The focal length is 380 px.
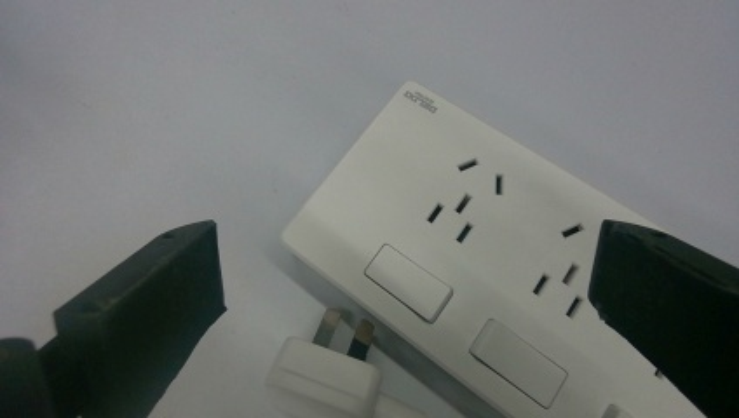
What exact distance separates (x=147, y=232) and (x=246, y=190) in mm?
49

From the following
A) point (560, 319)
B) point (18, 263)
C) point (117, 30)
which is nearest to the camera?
point (560, 319)

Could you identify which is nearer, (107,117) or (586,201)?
(586,201)

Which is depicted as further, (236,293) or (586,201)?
(236,293)

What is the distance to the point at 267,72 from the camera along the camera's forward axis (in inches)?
7.54

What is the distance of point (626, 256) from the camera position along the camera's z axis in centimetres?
7.9

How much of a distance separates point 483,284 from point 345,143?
3.49 inches

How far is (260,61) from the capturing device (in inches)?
7.63

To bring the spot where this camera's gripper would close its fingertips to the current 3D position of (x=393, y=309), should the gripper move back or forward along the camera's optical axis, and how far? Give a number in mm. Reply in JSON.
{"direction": "forward", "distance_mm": 19}

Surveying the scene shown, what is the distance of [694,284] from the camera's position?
6.6 centimetres

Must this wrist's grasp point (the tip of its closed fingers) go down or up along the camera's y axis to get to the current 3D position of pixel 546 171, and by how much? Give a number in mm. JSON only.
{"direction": "up", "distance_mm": 20}

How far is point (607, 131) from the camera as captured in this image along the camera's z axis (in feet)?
0.557

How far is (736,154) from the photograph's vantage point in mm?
163

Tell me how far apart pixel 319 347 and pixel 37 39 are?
23.4cm

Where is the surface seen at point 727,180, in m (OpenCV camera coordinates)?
(0.152, -0.012, 0.160)

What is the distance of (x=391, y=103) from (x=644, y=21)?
0.454ft

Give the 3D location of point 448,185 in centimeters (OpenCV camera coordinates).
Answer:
(3.0, -0.9, 14.2)

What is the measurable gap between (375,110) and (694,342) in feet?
0.475

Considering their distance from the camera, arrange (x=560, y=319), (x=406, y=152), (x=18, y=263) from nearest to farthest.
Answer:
(x=560, y=319)
(x=406, y=152)
(x=18, y=263)

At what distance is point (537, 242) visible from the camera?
0.440ft

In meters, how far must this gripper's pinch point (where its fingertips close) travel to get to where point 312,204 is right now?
0.045

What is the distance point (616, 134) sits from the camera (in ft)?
0.554

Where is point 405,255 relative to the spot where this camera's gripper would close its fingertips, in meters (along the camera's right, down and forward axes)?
(0.004, 0.010, 0.024)

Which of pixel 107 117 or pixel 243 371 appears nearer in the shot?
pixel 243 371

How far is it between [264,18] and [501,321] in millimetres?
188

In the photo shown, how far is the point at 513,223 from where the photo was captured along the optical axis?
0.448ft

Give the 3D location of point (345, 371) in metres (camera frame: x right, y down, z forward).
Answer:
(-0.007, 0.052, 0.120)
